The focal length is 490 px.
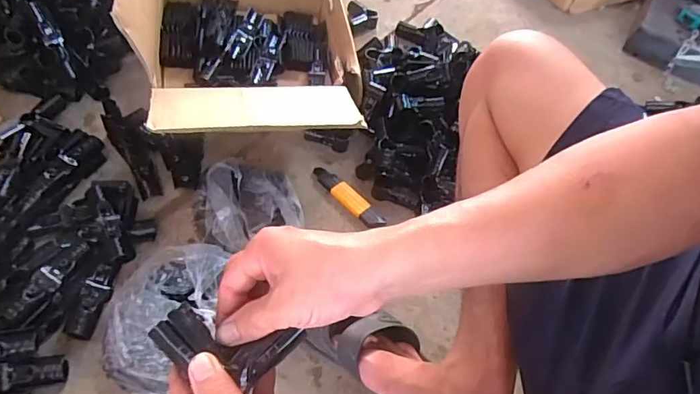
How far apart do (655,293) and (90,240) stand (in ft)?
2.295

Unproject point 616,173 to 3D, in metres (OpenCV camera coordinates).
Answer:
(0.174, -0.016, 0.323)

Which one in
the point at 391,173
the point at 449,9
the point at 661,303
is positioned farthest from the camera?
the point at 449,9

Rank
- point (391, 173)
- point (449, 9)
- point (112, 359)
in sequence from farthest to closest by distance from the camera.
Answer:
point (449, 9) > point (391, 173) > point (112, 359)

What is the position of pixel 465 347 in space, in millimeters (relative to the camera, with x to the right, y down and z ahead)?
(122, 159, 524)

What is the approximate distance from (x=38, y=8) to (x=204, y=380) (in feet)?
2.804

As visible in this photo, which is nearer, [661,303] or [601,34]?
[661,303]

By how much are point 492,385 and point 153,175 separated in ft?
1.970

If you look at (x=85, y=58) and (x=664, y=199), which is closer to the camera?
(x=664, y=199)

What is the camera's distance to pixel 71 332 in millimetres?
628

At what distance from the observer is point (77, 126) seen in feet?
2.857

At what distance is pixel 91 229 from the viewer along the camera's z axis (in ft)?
2.372

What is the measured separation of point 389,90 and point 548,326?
1.716ft

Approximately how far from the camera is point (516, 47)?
53.6 centimetres

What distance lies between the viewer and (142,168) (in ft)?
2.616

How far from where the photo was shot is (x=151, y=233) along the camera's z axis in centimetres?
73.8

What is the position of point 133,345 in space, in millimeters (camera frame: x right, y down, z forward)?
(-265, 183, 604)

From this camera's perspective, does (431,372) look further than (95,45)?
No

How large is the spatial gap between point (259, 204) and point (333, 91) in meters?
0.217

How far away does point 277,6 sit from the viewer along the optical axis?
100.8cm

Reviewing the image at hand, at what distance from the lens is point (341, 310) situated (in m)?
0.325

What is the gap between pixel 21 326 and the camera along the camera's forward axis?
24.50 inches

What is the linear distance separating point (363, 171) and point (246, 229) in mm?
240
